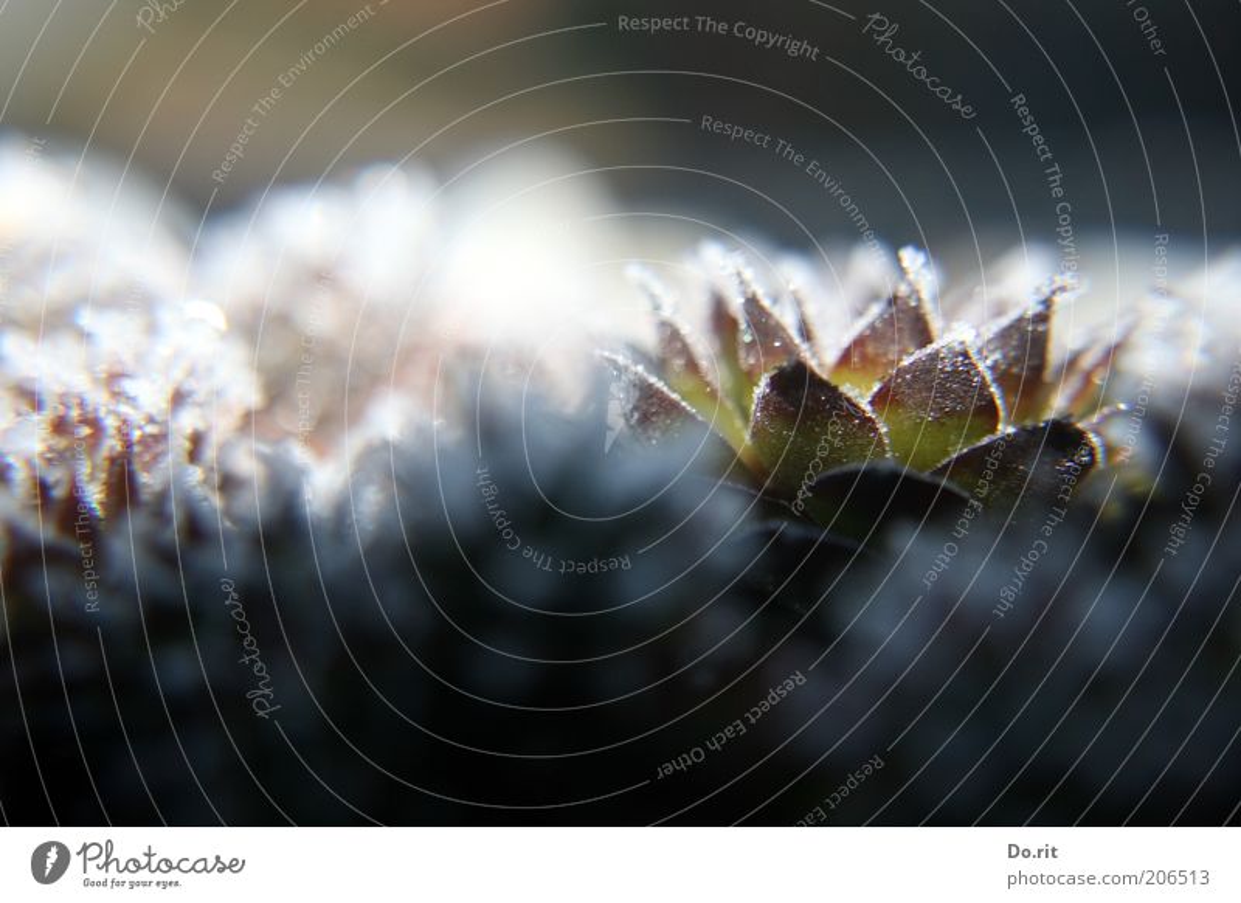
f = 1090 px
Measure longest side of the succulent rosette at [874, 402].
about 3.0 centimetres

